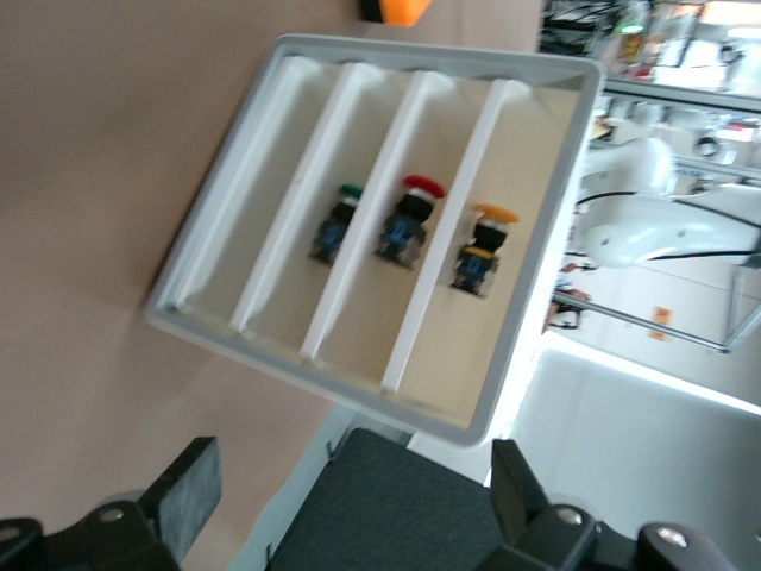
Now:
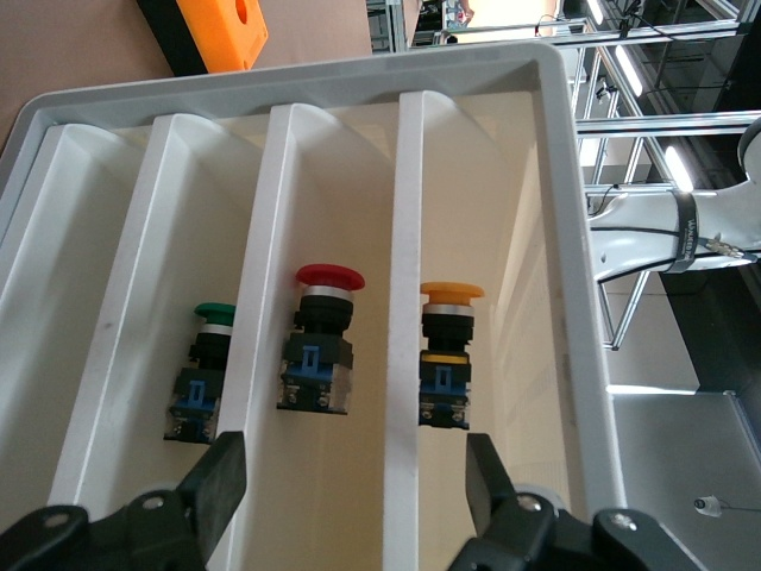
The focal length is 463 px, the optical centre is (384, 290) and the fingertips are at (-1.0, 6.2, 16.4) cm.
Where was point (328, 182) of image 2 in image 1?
[442, 123]
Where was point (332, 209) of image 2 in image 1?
[441, 141]
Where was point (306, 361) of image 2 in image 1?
[396, 230]
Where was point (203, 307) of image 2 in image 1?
[345, 186]
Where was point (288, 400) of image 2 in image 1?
[380, 250]
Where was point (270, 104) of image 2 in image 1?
[416, 67]
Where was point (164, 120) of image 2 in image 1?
[351, 65]
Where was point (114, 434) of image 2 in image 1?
[285, 247]
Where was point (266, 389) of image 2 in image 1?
[370, 239]
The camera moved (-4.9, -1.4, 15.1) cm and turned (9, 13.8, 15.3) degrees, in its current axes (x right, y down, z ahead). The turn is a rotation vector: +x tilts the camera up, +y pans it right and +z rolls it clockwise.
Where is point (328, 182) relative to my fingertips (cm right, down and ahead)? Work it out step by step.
Same point in image 1: (442, 123)
Lens distortion: small
With the camera's turn undone = (442, 123) rotated by (-9, -13.8, -15.3) degrees = (296, 205)
Shift in x = 296 - 328 = -32 px
Pixels from centre = 296 - 384 = -88 px
Depth = (focal length · move right - pixels from centre · move ahead) / shift = (463 · (-4.9) - (-88) · 15.1) / (-32) = (-2268.7 - (-1328.8)) / (-32) = -939.9 / (-32) = 29.4 cm
Right of the camera = (x - centre x) · depth / focal length = (328 - 384) · 29.4 / 463 = -3.6 cm
Down from the camera = (y - centre y) · depth / focal length = (182 - 290) · 29.4 / 463 = -6.9 cm
Offset = (right, down, depth) - fingertips = (-3.6, -6.9, 29.4) - (-1.0, 6.2, 16.4) = (-2.6, -13.1, 13.0) cm
Between the fingers? no
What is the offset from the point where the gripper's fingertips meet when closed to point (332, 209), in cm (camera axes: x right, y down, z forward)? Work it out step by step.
Same point in image 1: (441, 141)
Lens distortion: small
With the camera's turn undone = (441, 141) rotated by (-9, -13.8, -15.3) degrees = (299, 222)
Shift in x = 299 - 332 = -33 px
Pixels from centre = 299 - 384 = -85 px
Depth = (focal length · move right - pixels from centre · move ahead) / shift = (463 · (-4.9) - (-85) · 15.1) / (-33) = (-2268.7 - (-1283.5)) / (-33) = -985.2 / (-33) = 29.9 cm
Right of the camera = (x - centre x) · depth / focal length = (332 - 384) · 29.9 / 463 = -3.4 cm
Down from the camera = (y - centre y) · depth / focal length = (209 - 290) · 29.9 / 463 = -5.2 cm
Offset = (right, down, depth) - fingertips = (-3.4, -5.2, 29.9) - (-1.0, 6.2, 16.4) = (-2.4, -11.4, 13.5) cm
Between the fingers? no
